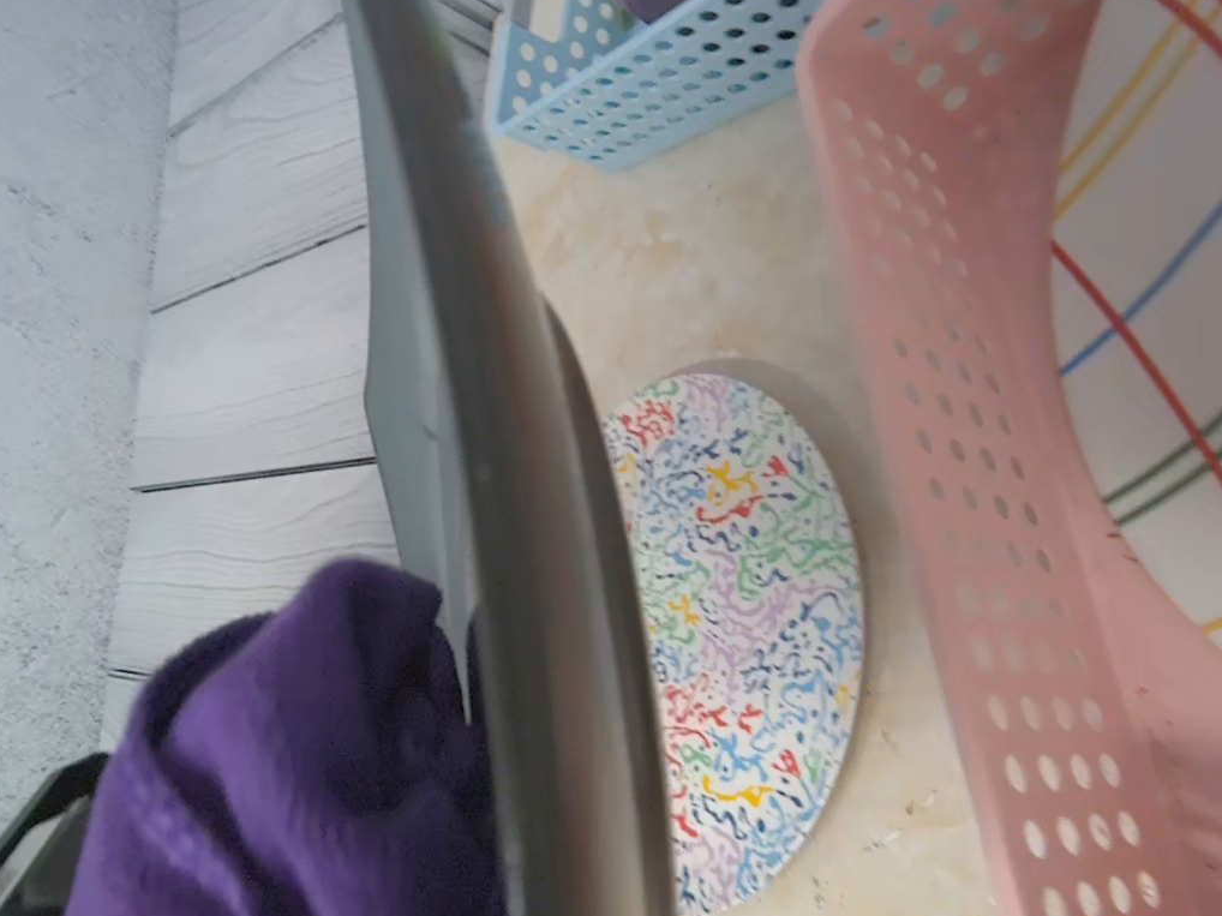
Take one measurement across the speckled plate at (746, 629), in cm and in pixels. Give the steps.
True size ≈ 20.6 cm
Edge pixels: (712, 371), (789, 861)
Apparent size = √((789 − 712)² + (861 − 371)²) = 496 px
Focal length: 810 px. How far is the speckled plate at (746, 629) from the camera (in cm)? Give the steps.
Depth = focal length × true size ÷ apparent size = 810 × 20.6 ÷ 496 = 33.6 cm
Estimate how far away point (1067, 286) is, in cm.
25.6
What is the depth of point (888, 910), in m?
0.30
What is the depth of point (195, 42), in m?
0.59
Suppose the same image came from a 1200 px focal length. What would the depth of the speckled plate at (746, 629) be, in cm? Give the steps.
Depth = focal length × true size ÷ apparent size = 1200 × 20.6 ÷ 496 = 49.8 cm
